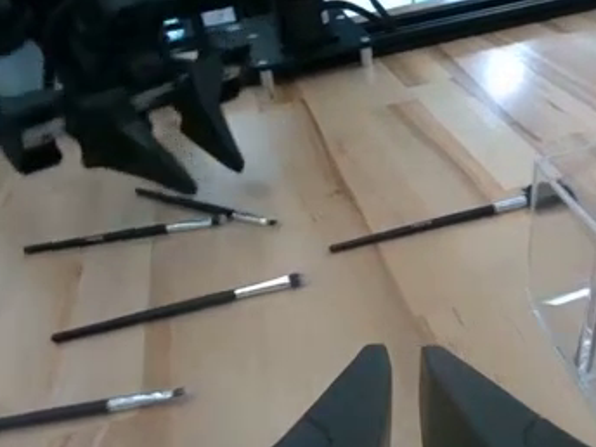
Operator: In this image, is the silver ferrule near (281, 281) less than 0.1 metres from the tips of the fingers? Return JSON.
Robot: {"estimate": false}
